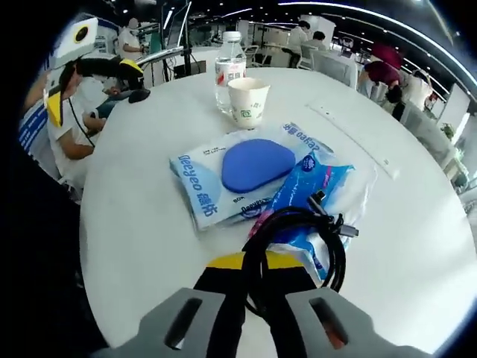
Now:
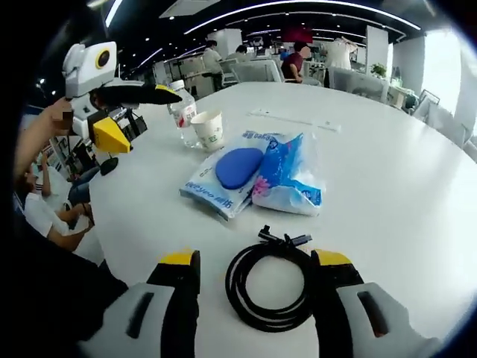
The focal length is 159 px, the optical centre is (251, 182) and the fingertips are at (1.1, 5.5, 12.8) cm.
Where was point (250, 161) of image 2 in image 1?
[274, 165]
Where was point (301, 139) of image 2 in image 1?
[347, 173]
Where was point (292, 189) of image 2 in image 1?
[303, 252]
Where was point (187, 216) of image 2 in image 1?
[165, 196]
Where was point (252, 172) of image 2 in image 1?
[268, 180]
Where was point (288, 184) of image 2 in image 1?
[299, 245]
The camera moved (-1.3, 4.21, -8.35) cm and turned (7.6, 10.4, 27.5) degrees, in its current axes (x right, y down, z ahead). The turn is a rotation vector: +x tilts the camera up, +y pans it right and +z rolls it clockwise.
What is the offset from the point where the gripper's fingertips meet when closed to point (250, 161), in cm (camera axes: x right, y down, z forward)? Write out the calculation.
Same point in image 1: (274, 165)
Lens distortion: small
Corrected for the turn = (274, 165) rotated by (-7.6, -10.4, -27.5) degrees = (241, 184)
Shift in y = 184 - 161 = 23 px
Pixels from centre = 184 - 182 = 2 px
Depth = (focal length * move down - pixels from centre * move ahead) / shift = (159 * 4.21 - 2 * (-8.35)) / 23 = (669.39 - (-16.7)) / 23 = 686.09 / 23 = 29.8 cm
Right of the camera = (x - centre x) * depth / focal length = (250 - 251) * 29.8 / 159 = -0.2 cm
Down from the camera = (y - centre y) * depth / focal length = (161 - 182) * 29.8 / 159 = -3.9 cm
From the fingertips = (right, down, depth) - fingertips = (-0.2, -3.9, 29.8) - (1.1, 5.5, 12.8) = (-1.3, -9.4, 17.0) cm
Is that point where the fingertips would close? no
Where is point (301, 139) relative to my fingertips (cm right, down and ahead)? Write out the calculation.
Same point in image 1: (347, 173)
Lens distortion: too large to triangulate
Estimated depth ≈ 26.0 cm
Right of the camera ≈ 8.7 cm
Down from the camera ≈ -7.5 cm
From the fingertips = (right, down, depth) - fingertips = (8.7, -7.5, 26.0) - (1.1, 5.5, 12.8) = (7.6, -13.0, 13.2) cm
Is that point where the fingertips would close? no
